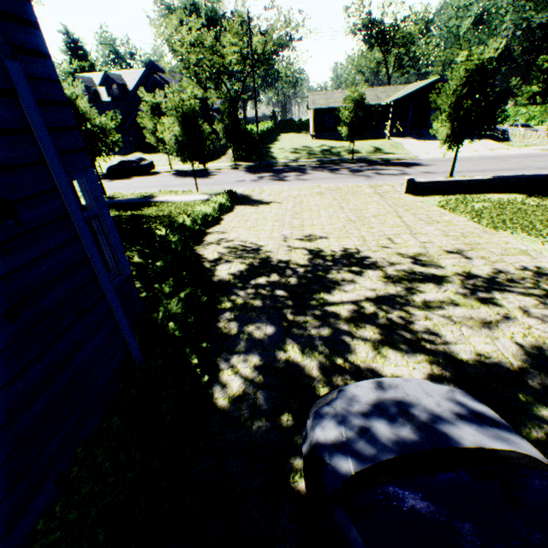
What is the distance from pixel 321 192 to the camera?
1769 cm

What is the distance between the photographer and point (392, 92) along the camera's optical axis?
41.3m

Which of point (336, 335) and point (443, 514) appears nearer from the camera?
point (443, 514)

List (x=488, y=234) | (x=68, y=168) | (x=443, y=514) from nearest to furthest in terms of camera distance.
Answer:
(x=443, y=514)
(x=68, y=168)
(x=488, y=234)

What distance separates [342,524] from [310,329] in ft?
11.1

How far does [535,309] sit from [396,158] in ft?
84.5

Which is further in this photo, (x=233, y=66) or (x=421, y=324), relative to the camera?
(x=233, y=66)

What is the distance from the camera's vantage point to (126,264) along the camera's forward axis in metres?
4.29

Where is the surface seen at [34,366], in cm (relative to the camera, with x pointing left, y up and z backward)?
(197, -76, -225)

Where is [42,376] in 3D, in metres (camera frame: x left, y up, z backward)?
(1.96, -0.87, -2.32)

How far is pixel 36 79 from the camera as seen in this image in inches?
113

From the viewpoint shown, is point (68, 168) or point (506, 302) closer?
point (68, 168)

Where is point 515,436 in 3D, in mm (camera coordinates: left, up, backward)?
(-2047, -1373, -2318)

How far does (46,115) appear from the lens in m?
2.98

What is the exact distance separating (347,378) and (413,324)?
187 cm

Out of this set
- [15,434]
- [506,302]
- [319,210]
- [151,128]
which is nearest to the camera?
[15,434]

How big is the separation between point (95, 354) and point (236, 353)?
7.47ft

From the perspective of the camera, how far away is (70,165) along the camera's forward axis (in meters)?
3.28

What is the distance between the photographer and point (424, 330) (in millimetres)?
4938

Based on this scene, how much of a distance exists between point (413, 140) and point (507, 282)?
1414 inches

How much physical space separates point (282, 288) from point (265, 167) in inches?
949

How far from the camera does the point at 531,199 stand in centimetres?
1401

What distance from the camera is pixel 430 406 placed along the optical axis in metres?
2.63
